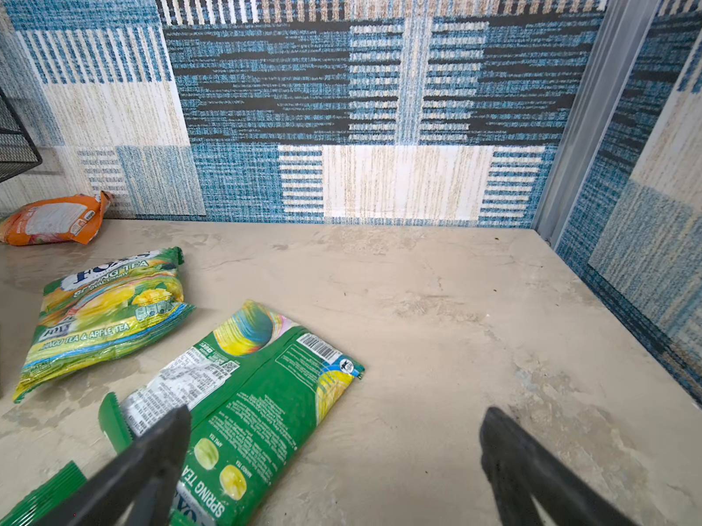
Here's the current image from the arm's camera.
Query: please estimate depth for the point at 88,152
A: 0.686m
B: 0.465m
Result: B
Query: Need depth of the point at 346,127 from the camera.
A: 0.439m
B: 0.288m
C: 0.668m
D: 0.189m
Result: A
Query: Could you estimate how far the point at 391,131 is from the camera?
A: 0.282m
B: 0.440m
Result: B
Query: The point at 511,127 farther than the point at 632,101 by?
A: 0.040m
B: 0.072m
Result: B
